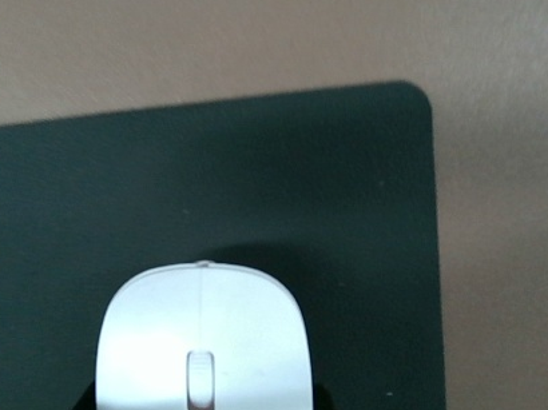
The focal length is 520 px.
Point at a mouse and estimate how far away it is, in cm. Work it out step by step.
Location: (199, 407)
Edges: (96, 403), (312, 403)
Size in the image = 312 - 96 = 216 px
Real size ~ 5.6 cm
Depth = focal length * real size / size in the image = 520 * 5.6 / 216 = 13.5 cm
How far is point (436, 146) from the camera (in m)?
0.17
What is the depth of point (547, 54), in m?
0.17
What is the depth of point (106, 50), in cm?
17.1
